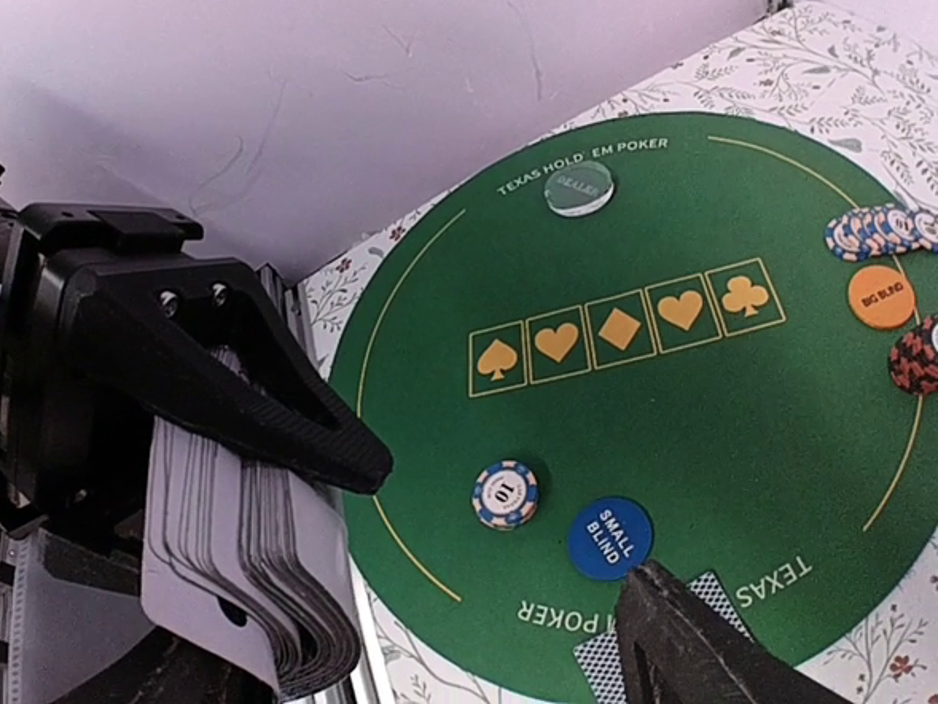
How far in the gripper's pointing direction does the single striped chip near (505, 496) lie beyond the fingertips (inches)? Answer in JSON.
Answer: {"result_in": 6.7}
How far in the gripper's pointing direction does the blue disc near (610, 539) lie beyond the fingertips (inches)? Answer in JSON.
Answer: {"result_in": 5.3}
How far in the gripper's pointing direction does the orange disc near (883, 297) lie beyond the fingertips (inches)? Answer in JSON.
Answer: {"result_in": 7.2}
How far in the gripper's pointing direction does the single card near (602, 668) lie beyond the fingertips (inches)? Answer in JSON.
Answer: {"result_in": 2.9}
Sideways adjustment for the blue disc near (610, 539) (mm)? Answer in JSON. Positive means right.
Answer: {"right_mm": 100}
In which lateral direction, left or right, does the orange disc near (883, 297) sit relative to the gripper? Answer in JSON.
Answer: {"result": "right"}
